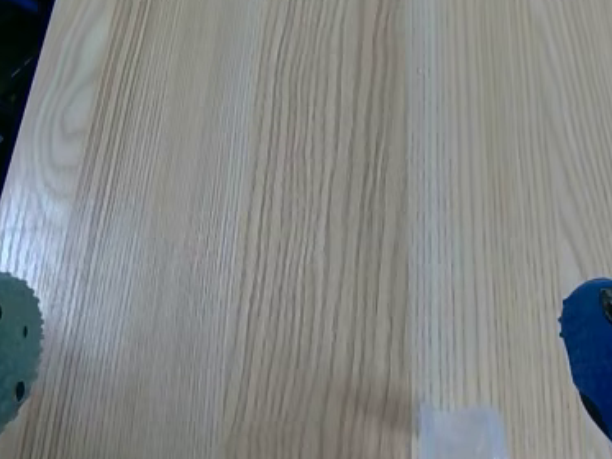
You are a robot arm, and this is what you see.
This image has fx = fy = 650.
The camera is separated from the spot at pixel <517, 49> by 38.1 centimeters.
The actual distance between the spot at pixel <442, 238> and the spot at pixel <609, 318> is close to 22.9 centimeters.
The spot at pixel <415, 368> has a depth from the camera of 29.0 centimeters.
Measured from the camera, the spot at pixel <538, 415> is 27.5 centimeters away.
